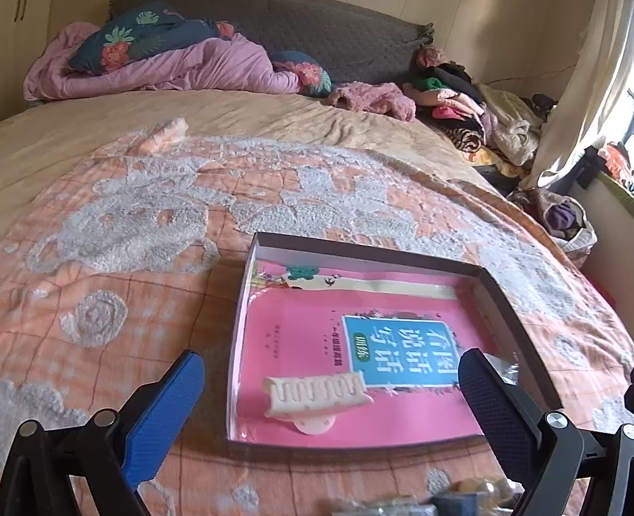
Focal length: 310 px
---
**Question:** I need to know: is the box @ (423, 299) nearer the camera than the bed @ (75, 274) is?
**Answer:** no

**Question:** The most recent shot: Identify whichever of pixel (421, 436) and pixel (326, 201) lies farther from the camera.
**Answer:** pixel (326, 201)

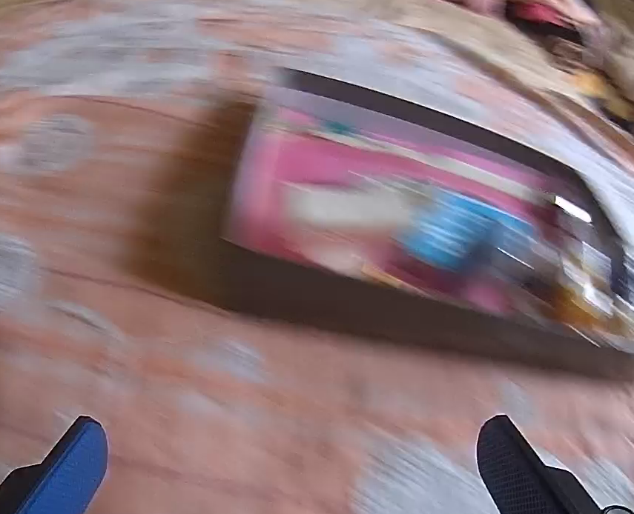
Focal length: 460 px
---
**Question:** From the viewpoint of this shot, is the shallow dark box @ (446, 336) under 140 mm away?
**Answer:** no

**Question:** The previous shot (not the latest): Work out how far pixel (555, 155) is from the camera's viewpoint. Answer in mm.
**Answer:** 1290 mm

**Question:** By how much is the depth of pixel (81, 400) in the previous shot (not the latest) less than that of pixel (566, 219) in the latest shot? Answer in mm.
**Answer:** 177 mm

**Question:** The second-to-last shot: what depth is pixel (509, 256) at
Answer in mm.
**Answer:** 517 mm

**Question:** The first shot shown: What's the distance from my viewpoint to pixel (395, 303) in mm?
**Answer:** 342 mm

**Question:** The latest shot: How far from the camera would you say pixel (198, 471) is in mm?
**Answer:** 153 mm

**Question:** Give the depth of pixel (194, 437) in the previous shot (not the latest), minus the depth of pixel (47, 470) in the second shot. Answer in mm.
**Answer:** 111 mm

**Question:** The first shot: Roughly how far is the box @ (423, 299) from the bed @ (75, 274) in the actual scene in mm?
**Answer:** 395 mm

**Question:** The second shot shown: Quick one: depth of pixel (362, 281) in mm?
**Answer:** 197 mm

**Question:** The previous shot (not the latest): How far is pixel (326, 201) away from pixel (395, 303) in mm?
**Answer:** 229 mm

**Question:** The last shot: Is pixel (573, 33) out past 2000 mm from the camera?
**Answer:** no

